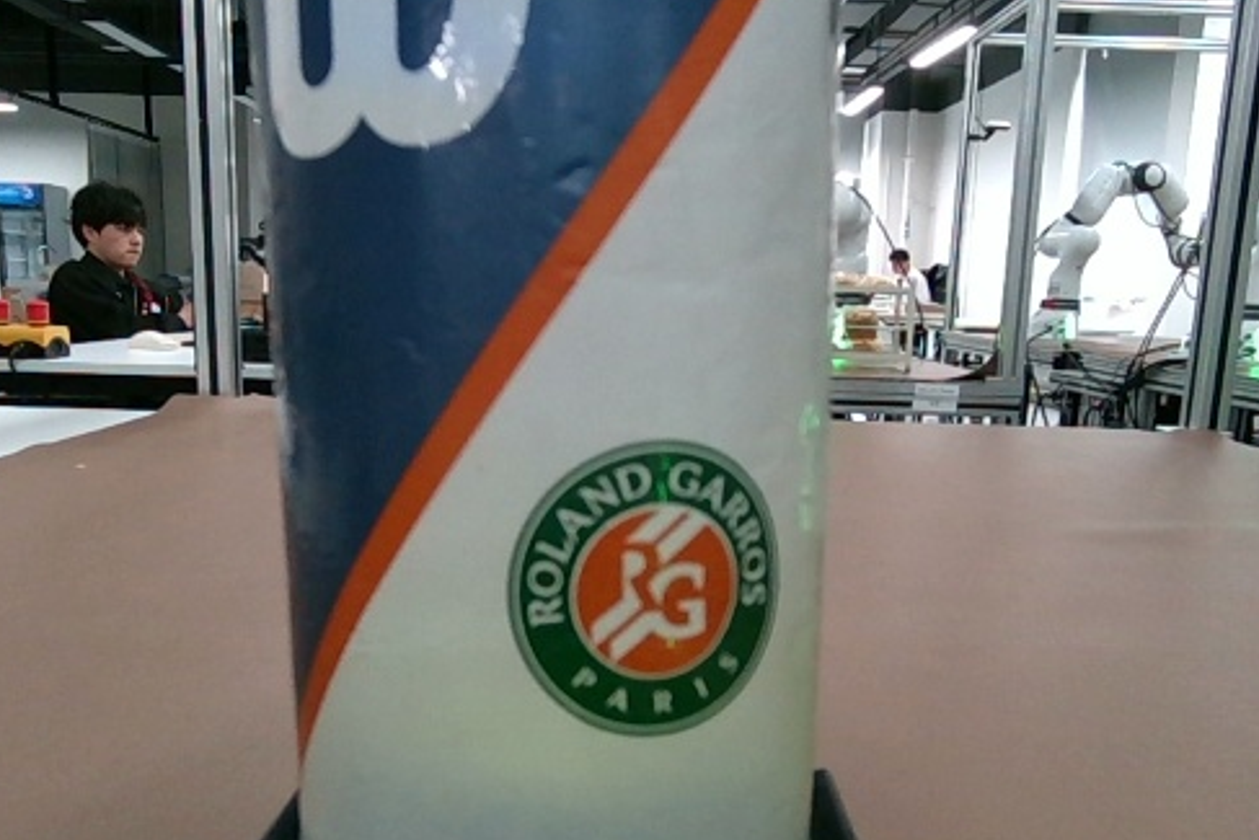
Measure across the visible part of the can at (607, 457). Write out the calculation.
True size ≈ 5.7 cm
Edge pixels: (285, 457), (820, 457)
Apparent size = 820 - 285 = 535 px
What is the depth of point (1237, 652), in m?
0.45
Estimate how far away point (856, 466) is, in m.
0.89
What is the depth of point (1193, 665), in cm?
42.7
